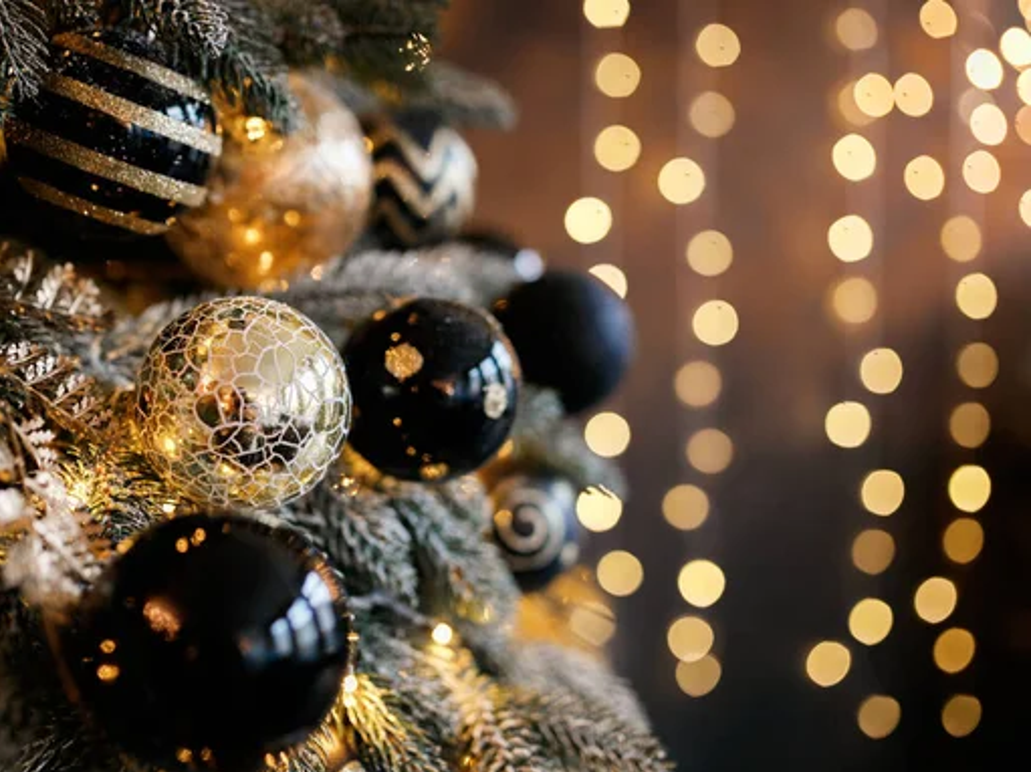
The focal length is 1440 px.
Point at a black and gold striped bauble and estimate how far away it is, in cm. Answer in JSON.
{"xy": [109, 144], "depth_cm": 47.4}
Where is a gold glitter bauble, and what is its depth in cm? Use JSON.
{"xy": [279, 196], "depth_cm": 56.8}
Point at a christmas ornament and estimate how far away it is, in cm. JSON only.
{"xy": [210, 644], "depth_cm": 39.4}
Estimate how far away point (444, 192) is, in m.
0.70
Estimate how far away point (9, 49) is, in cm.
44.7
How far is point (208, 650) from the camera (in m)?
0.39
